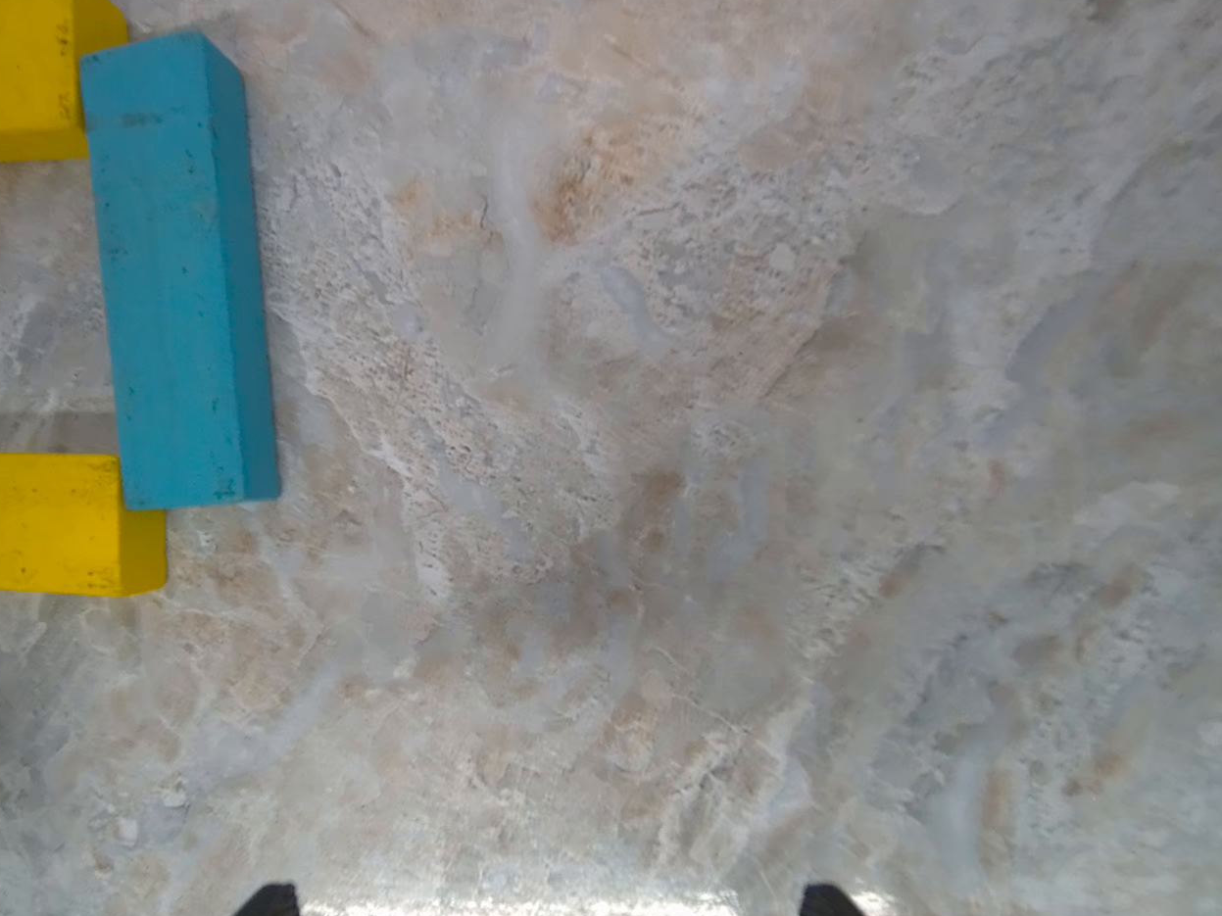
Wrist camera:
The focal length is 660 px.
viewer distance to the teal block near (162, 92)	13.6 cm.
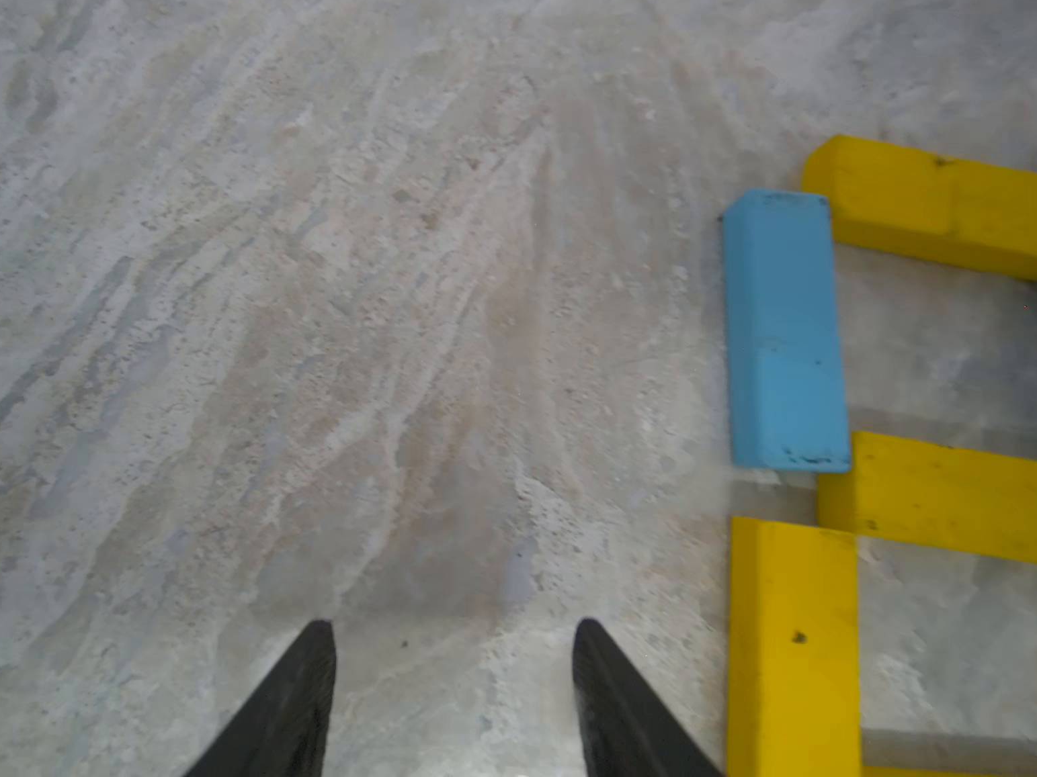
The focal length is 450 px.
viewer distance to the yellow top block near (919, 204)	15.3 cm.
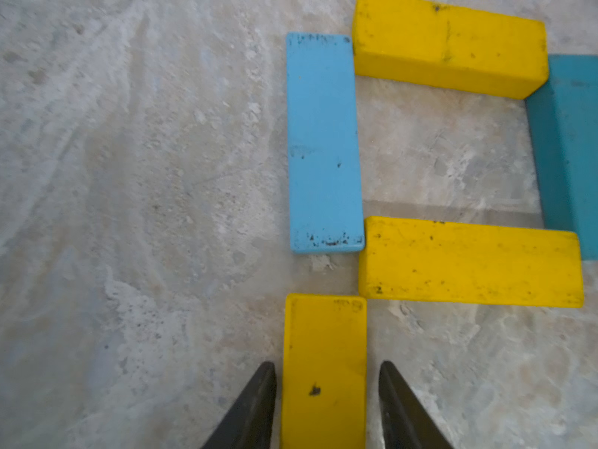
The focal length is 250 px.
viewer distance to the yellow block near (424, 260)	9.8 cm.
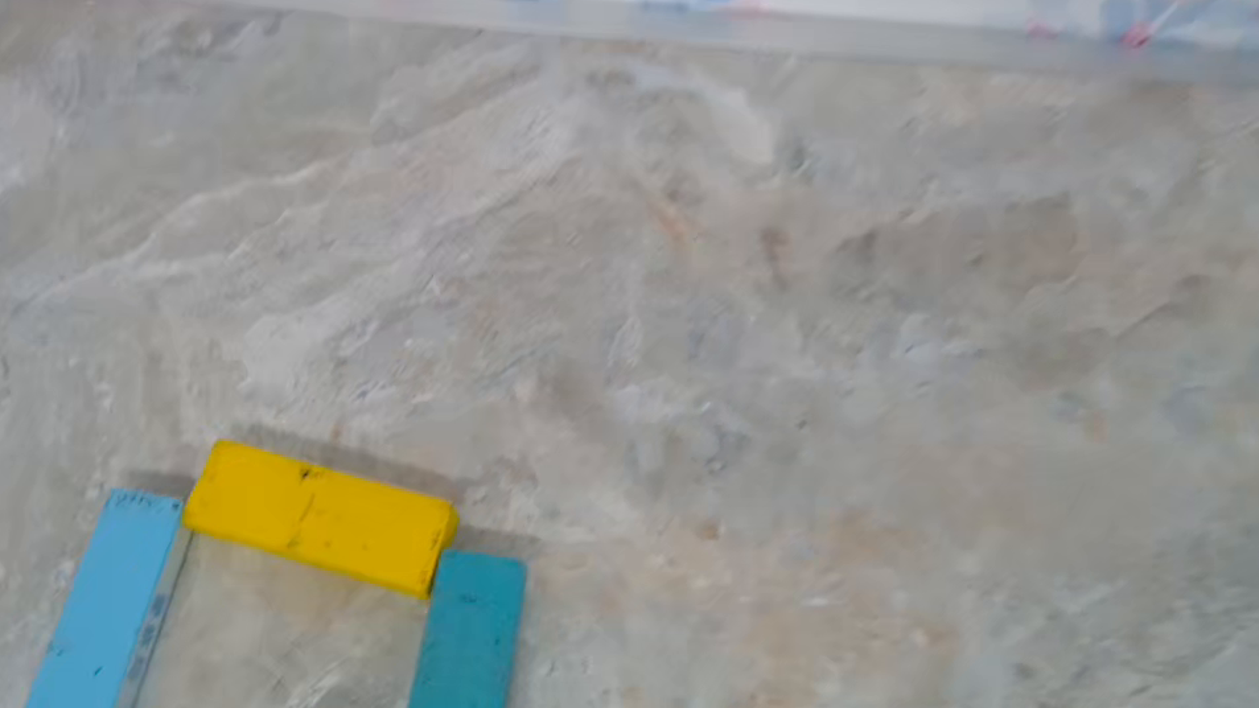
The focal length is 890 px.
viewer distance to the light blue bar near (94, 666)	28.4 cm.
